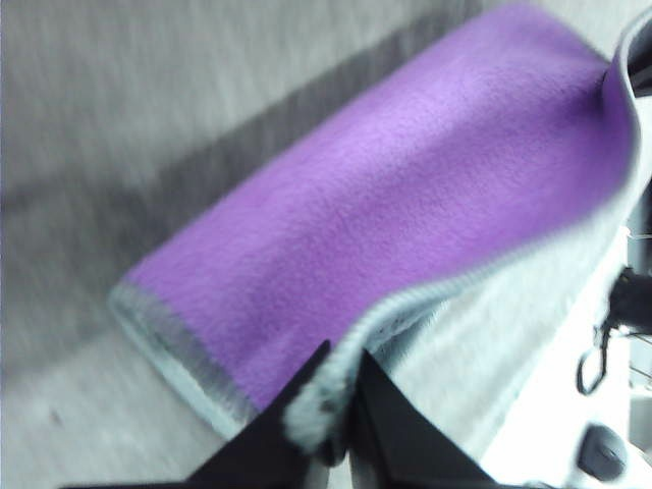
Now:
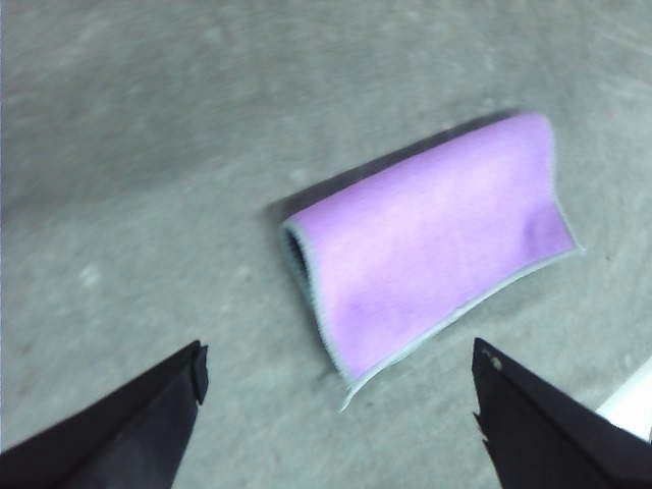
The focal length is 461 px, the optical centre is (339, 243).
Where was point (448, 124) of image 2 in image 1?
[401, 28]
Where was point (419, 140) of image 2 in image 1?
[358, 62]
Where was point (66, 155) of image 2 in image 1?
out of view
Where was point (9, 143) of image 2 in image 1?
out of view
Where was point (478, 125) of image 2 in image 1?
[440, 27]
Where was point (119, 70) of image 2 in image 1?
out of view
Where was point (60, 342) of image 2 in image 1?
out of view
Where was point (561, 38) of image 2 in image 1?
out of view
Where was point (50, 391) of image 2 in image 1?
out of view
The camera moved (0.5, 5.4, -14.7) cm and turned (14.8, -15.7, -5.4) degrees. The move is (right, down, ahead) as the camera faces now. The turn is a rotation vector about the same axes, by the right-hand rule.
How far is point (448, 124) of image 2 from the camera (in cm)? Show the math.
Match in image 1: (401, 28)
Lens distortion: small
Corrected for the turn = (401, 28) rotated by (-14.8, 15.7, 5.4) degrees = (543, 162)
Disparity in x = 543 − 448 = 95 px
Pixels from centre = 543 − 339 = 204 px
Depth = (focal length × move right − pixels from centre × move ahead) / disparity = (461 × 0.5 − 204 × (-14.7)) / 95 = (230.5 − (-2998.8)) / 95 = 3229.3 / 95 = 34.0 cm
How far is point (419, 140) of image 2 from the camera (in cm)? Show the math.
Match in image 1: (358, 62)
Lens distortion: small
Corrected for the turn = (358, 62) rotated by (-14.8, 15.7, 5.4) degrees = (496, 192)
Disparity in x = 496 − 419 = 77 px
Pixels from centre = 496 − 339 = 157 px
Depth = (focal length × move right − pixels from centre × move ahead) / disparity = (461 × 0.5 − 157 × (-14.7)) / 77 = (230.5 − (-2307.9)) / 77 = 2538.4 / 77 = 33.0 cm
